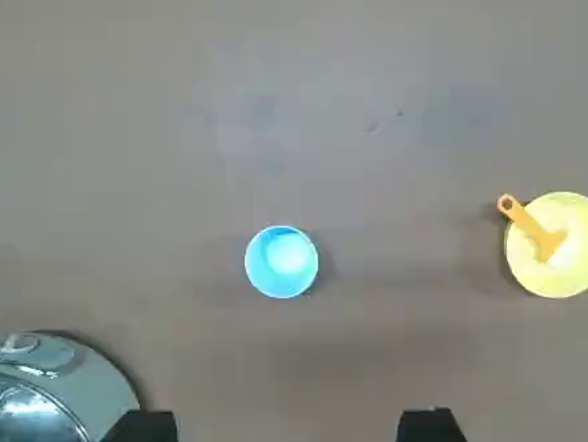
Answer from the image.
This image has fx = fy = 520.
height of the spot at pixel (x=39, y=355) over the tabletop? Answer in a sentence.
Its height is 9.2cm.
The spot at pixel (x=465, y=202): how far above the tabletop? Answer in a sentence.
Its height is 0.0cm.
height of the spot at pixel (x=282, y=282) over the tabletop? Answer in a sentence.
Its height is 2.9cm.
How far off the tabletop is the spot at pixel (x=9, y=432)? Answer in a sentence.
It's 13.1cm up.
